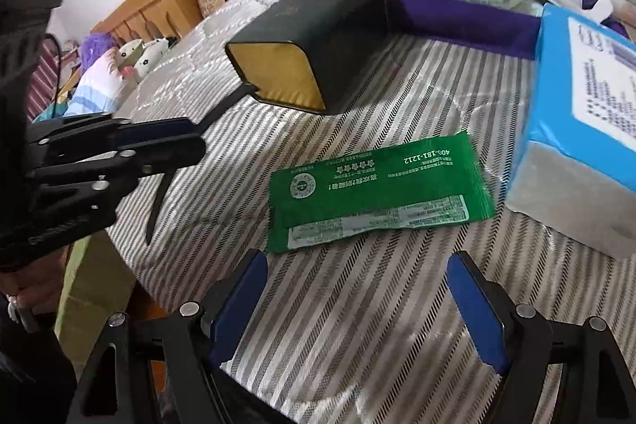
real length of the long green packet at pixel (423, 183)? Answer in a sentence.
At its longest, the long green packet at pixel (423, 183) measures roughly 124 millimeters.
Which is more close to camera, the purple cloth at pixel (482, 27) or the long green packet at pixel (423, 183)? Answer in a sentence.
Of the purple cloth at pixel (482, 27) and the long green packet at pixel (423, 183), nearest the camera position is the long green packet.
